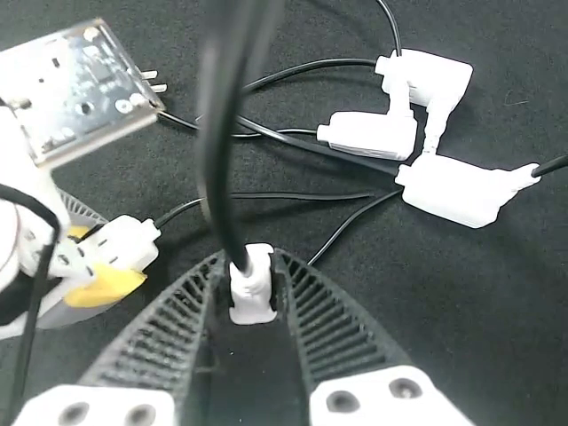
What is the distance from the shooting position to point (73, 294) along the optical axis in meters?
0.162

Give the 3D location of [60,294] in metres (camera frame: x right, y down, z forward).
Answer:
(-0.085, 0.034, 0.158)

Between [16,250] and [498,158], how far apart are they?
252 millimetres

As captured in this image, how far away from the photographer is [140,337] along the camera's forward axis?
9.2 centimetres

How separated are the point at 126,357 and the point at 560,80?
11.93 inches

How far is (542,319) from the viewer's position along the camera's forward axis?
0.699 ft

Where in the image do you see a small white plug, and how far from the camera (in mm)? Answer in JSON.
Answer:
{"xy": [249, 288], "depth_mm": 123}

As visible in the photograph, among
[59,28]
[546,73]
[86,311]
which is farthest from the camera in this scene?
[59,28]

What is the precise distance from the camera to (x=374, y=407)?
0.238 feet

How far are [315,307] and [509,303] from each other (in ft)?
0.534

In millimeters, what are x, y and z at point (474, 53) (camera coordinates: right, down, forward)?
(133, -105, 275)

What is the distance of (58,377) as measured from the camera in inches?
8.47

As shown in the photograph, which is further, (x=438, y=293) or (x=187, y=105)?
(x=187, y=105)

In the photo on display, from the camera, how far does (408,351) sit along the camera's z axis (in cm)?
21.1

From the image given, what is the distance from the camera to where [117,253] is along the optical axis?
212mm

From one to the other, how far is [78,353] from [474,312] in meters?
0.214

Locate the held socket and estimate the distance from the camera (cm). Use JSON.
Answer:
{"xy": [111, 248], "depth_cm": 21.3}

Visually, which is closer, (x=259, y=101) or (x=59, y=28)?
(x=259, y=101)

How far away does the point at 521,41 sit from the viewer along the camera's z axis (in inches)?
10.88
